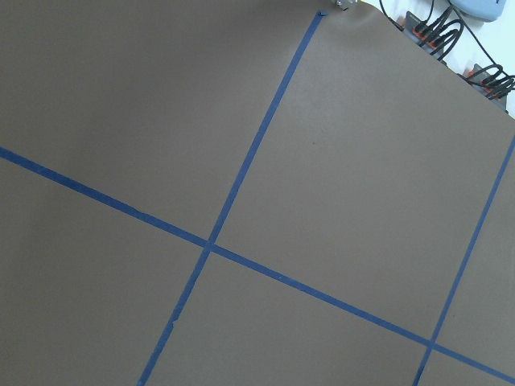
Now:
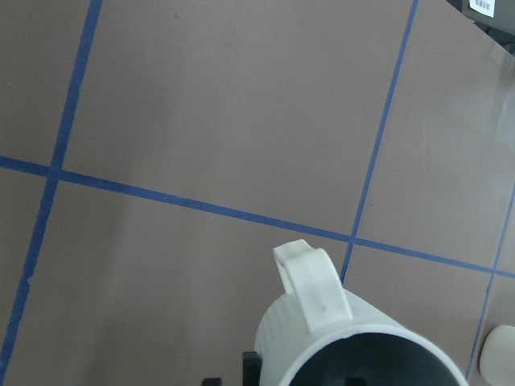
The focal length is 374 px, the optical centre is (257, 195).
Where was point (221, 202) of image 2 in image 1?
[322, 288]
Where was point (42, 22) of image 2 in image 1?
[225, 141]
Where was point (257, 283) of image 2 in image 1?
[340, 366]
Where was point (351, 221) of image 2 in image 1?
[432, 327]
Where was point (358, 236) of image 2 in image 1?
[437, 342]
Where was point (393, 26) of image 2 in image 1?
[491, 160]
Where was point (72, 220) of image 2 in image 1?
[213, 283]
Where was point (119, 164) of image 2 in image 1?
[253, 246]
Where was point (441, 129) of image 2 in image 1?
out of view
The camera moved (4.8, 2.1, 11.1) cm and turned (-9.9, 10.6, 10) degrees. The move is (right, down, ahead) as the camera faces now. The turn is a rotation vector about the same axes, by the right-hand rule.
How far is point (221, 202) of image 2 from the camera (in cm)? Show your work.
In image 1: (322, 288)
Lens distortion: small
With the camera's turn undone = (322, 288) rotated by (9.9, -10.6, -10) degrees = (261, 215)
Disparity in x = 261 - 221 = 40 px
Pixels from centre = 261 - 257 = 4 px
Depth = (focal length * move right - pixels from centre * move ahead) / disparity = (374 * 4.8 - 4 * 11.1) / 40 = (1795.2 - 44.4) / 40 = 1750.8 / 40 = 43.8 cm
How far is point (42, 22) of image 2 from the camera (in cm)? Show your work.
In image 1: (225, 141)
Lens distortion: small
With the camera's turn undone = (225, 141) rotated by (9.9, -10.6, -10) degrees = (135, 83)
Disparity in x = 135 - 42 = 93 px
Pixels from centre = 135 - 257 = -122 px
Depth = (focal length * move right - pixels from centre * move ahead) / disparity = (374 * 4.8 - (-122) * 11.1) / 93 = (1795.2 - (-1354.2)) / 93 = 3149.4 / 93 = 33.9 cm
